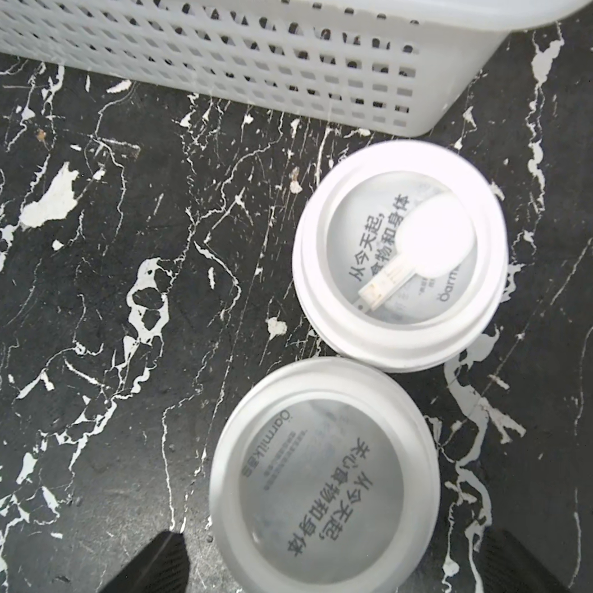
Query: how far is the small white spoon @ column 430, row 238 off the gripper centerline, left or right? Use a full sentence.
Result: The side-to-side move that centers the gripper on the small white spoon @ column 430, row 238 is 1.2 inches right.
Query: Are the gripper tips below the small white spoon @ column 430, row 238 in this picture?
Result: Yep.
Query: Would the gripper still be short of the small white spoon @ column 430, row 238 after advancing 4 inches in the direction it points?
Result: Nope.
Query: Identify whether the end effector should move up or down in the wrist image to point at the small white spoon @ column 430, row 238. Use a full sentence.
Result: To point straight at the small white spoon @ column 430, row 238, the robot's hand shifts in its camera picture up.
